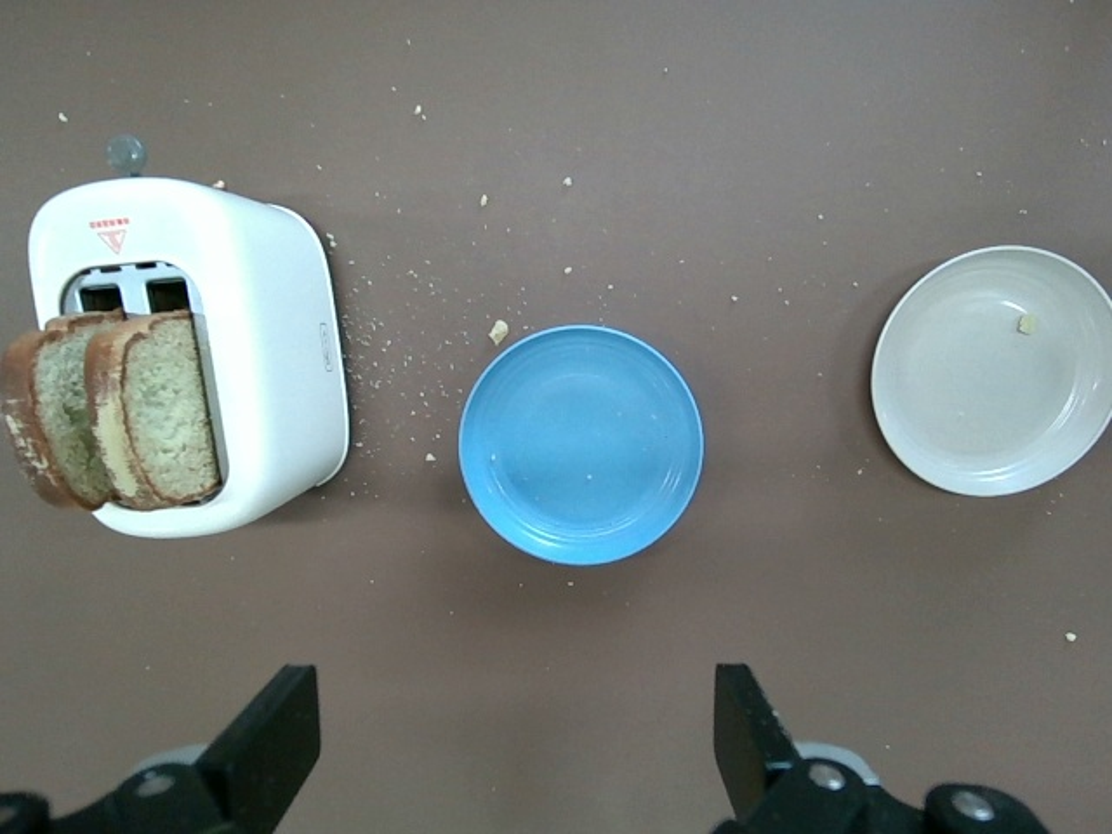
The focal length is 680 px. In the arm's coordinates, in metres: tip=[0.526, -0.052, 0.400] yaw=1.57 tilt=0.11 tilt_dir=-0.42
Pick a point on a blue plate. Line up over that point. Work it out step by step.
Blue plate: at (581, 430)
Spot straight below the gripper: (570, 408)
Offset right in the picture ≈ 0.009 m
Offset up in the picture ≈ -0.019 m
Picture right, in the arm's axes = (cos(yaw), sin(yaw)) = (cos(1.57), sin(1.57)) = (0.001, 1.000)
Picture up, in the arm's axes = (-sin(yaw), cos(yaw)) = (-1.000, 0.001)
Move = offset right × picture right + offset up × picture up = 0.009 × (0.001, 1.000) + (-0.019) × (-1.000, 0.001) = (0.019, 0.009) m
New position = tip + move = (0.526, -0.052) + (0.019, 0.009) = (0.545, -0.043) m
Length of the move = √(0.019² + 0.009²) = 0.021 m
Lined up to begin with (within 0.02 m)? 0.021 ≥ 0.02, so no
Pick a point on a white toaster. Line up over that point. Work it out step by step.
White toaster: at (141, 244)
Spot straight below the gripper: (570, 408)
Offset right in the picture ≈ -0.246 m
Offset up in the picture ≈ 0.128 m
Picture right, in the arm's axes = (cos(yaw), sin(yaw)) = (cos(1.57), sin(1.57)) = (0.001, 1.000)
Picture up, in the arm's axes = (-sin(yaw), cos(yaw)) = (-1.000, 0.001)
Move = offset right × picture right + offset up × picture up = -0.246 × (0.001, 1.000) + 0.128 × (-1.000, 0.001) = (-0.128, -0.246) m
New position = tip + move = (0.526, -0.052) + (-0.128, -0.246) = (0.398, -0.298) m
Length of the move = √((-0.128)² + (-0.246)²) = 0.277 m
Lined up to begin with (within 0.02 m)? 0.277 ≥ 0.02, so no
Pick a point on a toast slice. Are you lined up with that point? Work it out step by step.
Toast slice: at (148, 407)
Spot straight below the gripper: (570, 408)
Offset right in the picture ≈ -0.221 m
Offset up in the picture ≈ 0.038 m
Picture right, in the arm's axes = (cos(yaw), sin(yaw)) = (cos(1.57), sin(1.57)) = (0.001, 1.000)
Picture up, in the arm's axes = (-sin(yaw), cos(yaw)) = (-1.000, 0.001)
Move = offset right × picture right + offset up × picture up = -0.221 × (0.001, 1.000) + 0.038 × (-1.000, 0.001) = (-0.038, -0.221) m
New position = tip + move = (0.526, -0.052) + (-0.038, -0.221) = (0.488, -0.273) m
Length of the move = √((-0.038)² + (-0.221)²) = 0.224 m
Lined up (within 0.02 m)? 0.224 ≥ 0.02, so no
